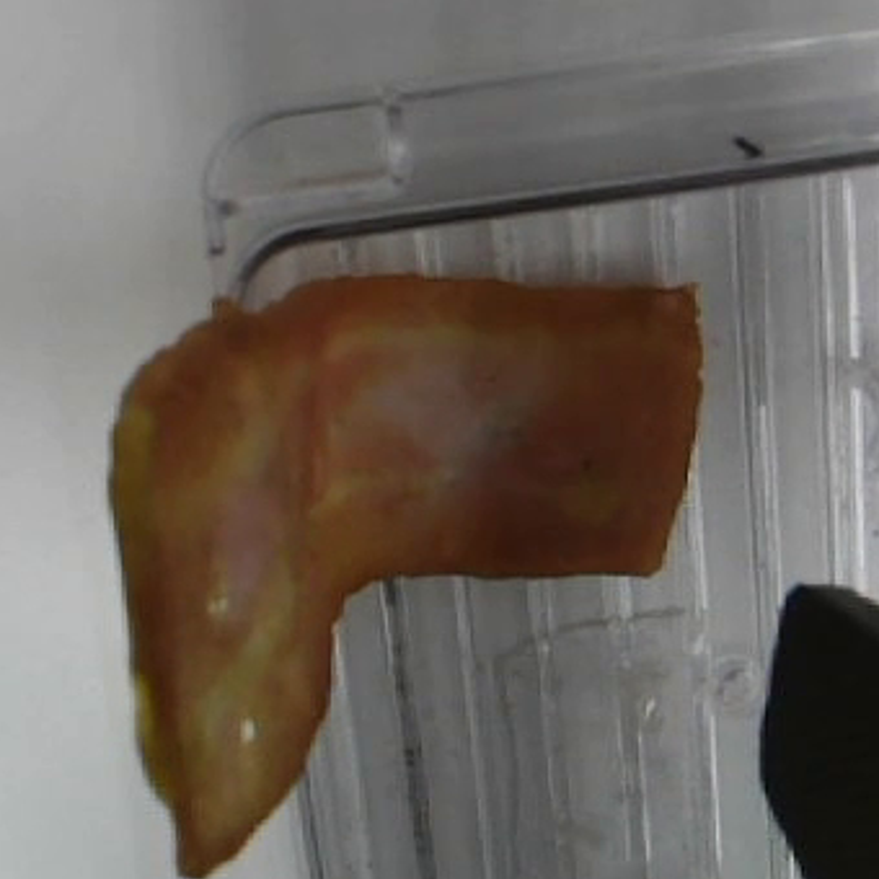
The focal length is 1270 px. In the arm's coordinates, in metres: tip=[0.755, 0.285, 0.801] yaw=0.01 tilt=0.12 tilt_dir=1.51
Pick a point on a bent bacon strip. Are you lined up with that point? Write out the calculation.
Bent bacon strip: pixel (402, 458)
Where the gripper would land: (263, 684)
Gap right in the image ≈ 0.021 m
Gap up in the image ≈ 0.003 m
Image right, in the arm's axes = (cos(yaw), sin(yaw)) = (cos(0.01), sin(0.01)) = (1.000, 0.010)
Image up, in the arm's axes = (-sin(yaw), cos(yaw)) = (-0.010, 1.000)
Move = gap right × image right + gap up × image up = 0.021 × (1.000, 0.010) + 0.003 × (-0.010, 1.000) = (0.021, 0.003) m
Target = tip + move = (0.755, 0.285) + (0.021, 0.003) = (0.776, 0.288) m
Distance to move = √(0.021² + 0.003²) = 0.021 m
Lined up (within 0.02 m)? 0.021 ≥ 0.02, so no
